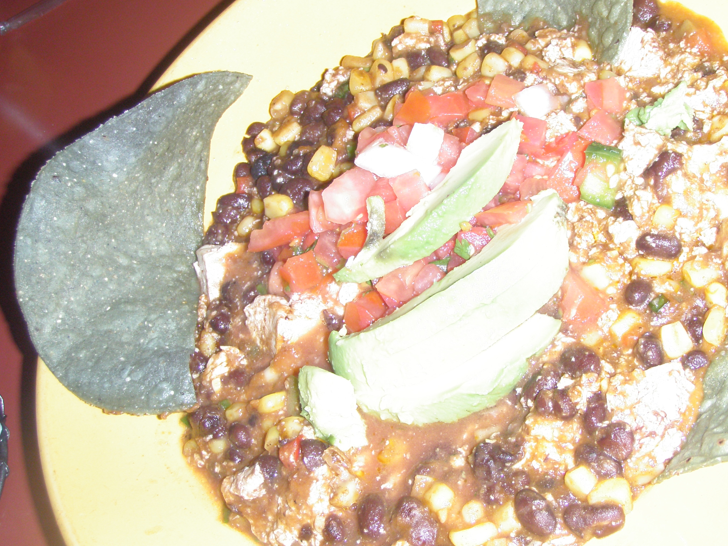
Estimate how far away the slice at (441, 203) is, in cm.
32.0
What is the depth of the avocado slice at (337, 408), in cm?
29.9
